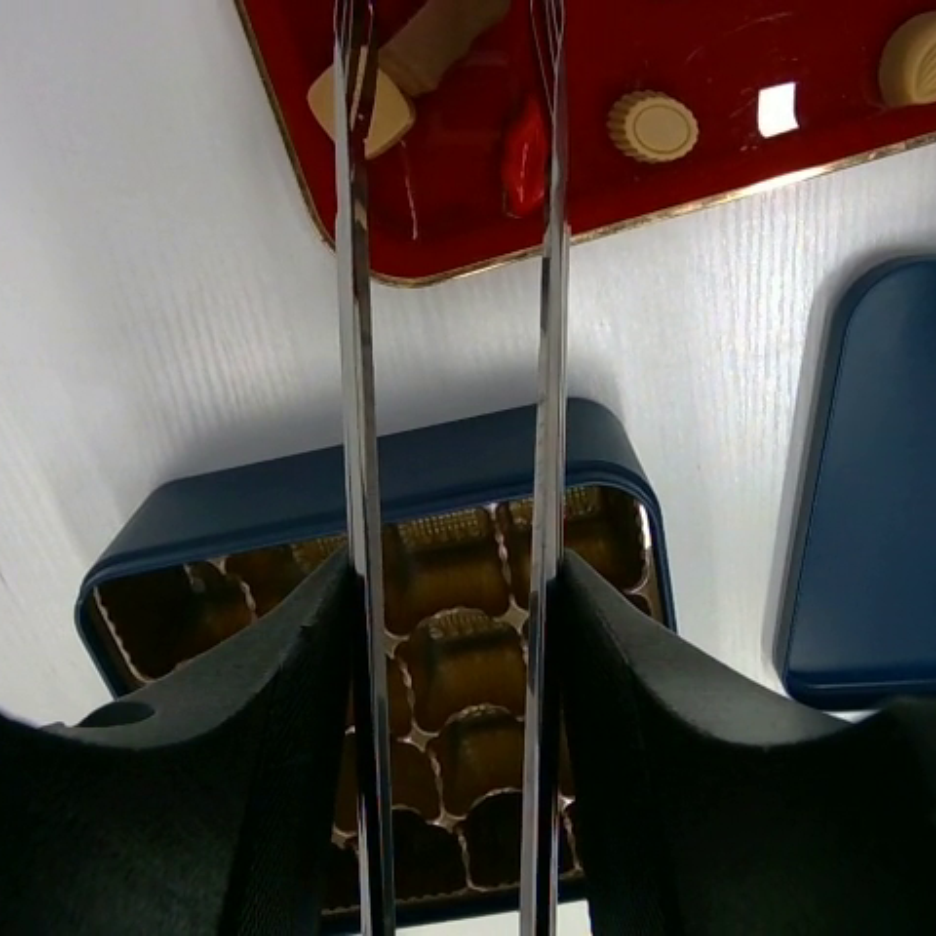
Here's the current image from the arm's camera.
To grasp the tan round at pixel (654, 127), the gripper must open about 2.4cm.
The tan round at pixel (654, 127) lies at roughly 21.2cm from the camera.
